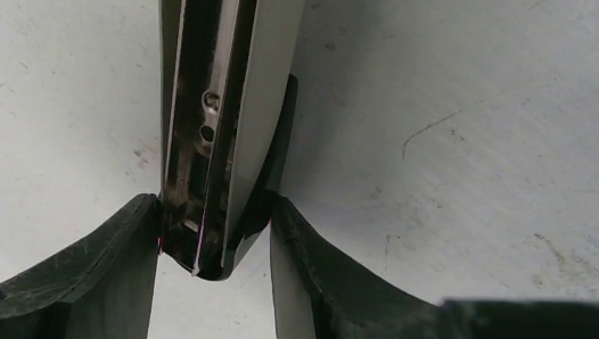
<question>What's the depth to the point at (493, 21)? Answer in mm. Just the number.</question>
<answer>104</answer>
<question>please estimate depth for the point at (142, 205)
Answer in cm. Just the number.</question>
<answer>12.7</answer>
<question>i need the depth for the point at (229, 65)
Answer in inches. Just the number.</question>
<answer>3.9</answer>
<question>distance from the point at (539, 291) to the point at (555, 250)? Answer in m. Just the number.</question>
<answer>0.016</answer>
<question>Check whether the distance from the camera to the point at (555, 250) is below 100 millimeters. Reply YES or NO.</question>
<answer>NO</answer>
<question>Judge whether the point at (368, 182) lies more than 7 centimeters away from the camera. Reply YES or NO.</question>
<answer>YES</answer>
